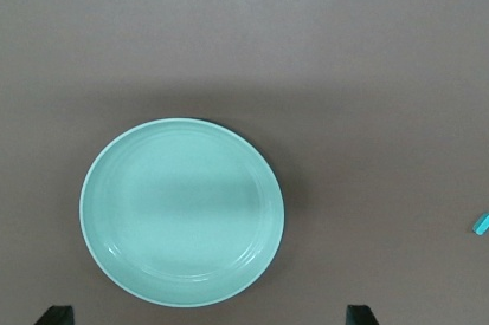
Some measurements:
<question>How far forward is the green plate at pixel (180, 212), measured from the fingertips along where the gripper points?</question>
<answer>299 millimeters ahead.</answer>
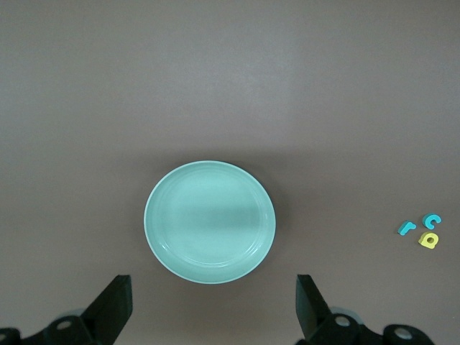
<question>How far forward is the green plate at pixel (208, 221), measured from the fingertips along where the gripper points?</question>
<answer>273 millimeters ahead.</answer>
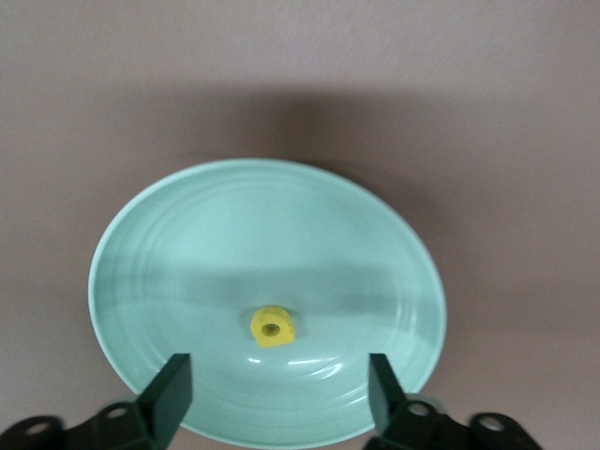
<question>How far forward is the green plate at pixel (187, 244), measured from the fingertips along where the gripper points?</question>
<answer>47 millimeters ahead.</answer>
